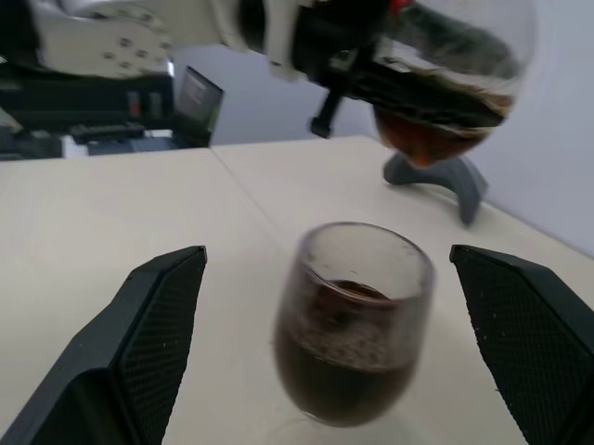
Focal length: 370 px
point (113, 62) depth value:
210 millimetres
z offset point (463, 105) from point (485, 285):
90 millimetres
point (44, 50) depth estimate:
199 millimetres
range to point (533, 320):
70 millimetres
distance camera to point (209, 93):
851 millimetres
